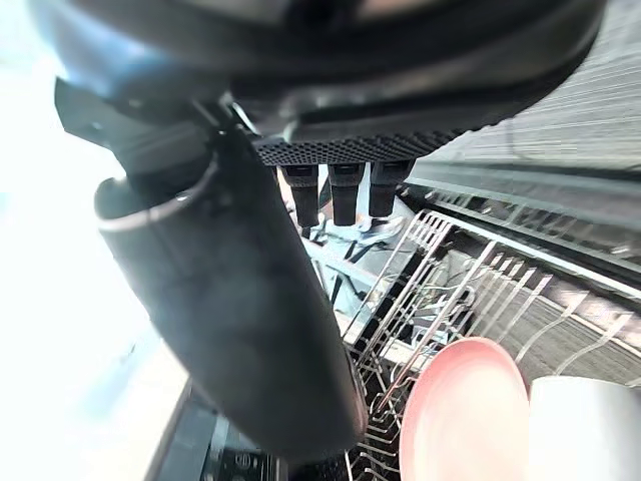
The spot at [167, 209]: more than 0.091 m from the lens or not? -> No.
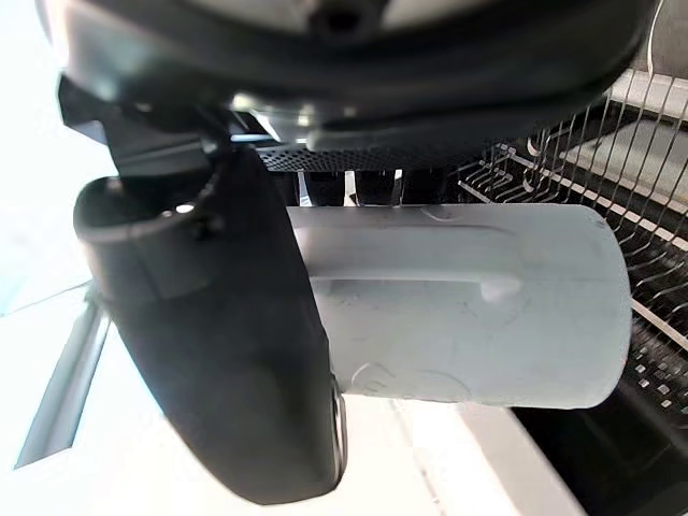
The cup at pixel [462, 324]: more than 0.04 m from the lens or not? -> Yes.
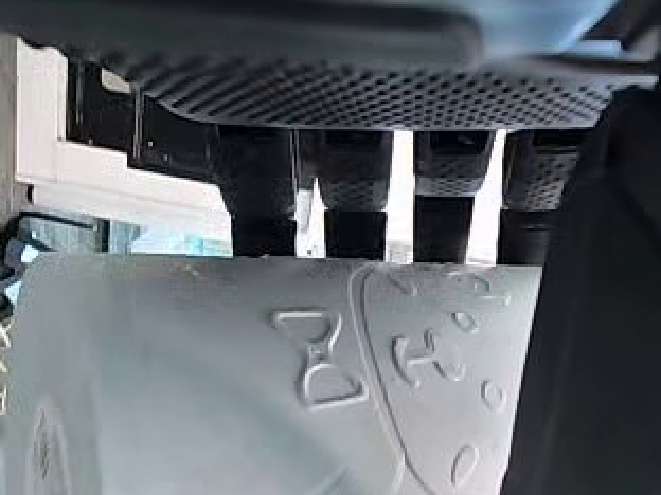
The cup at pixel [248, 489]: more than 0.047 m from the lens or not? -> Yes.
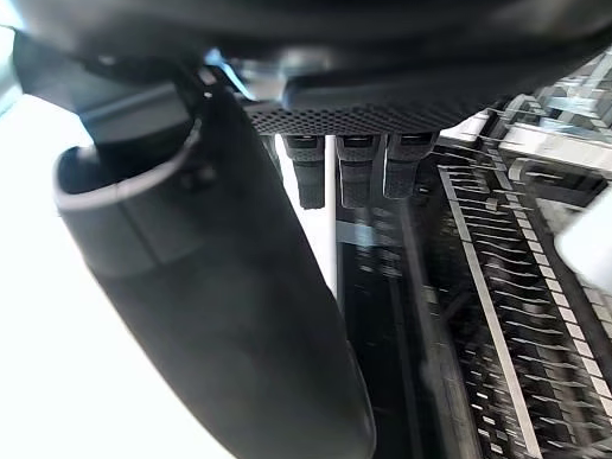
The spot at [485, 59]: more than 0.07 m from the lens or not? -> No.
